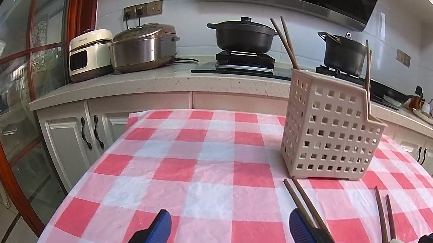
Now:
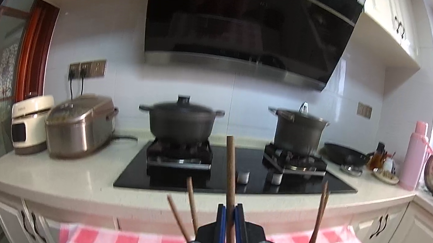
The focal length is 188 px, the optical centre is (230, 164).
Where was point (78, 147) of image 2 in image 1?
[147, 59]
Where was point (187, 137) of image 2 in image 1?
[252, 45]
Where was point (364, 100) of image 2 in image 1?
[402, 48]
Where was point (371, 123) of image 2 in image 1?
[410, 71]
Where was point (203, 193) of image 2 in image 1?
[271, 78]
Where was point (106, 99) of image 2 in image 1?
[169, 26]
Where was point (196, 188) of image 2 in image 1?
[265, 76]
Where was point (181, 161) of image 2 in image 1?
[246, 64]
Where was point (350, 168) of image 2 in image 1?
[391, 100]
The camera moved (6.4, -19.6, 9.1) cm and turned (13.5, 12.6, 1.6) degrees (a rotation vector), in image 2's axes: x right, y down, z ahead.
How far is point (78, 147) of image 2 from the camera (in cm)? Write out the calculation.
Match in image 1: (147, 59)
Lens distortion: too large to triangulate
Depth by eye ≈ 48.5 cm
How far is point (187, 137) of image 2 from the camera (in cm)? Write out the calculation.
Match in image 1: (252, 45)
Lens distortion: too large to triangulate
Depth by eye ≈ 56.4 cm
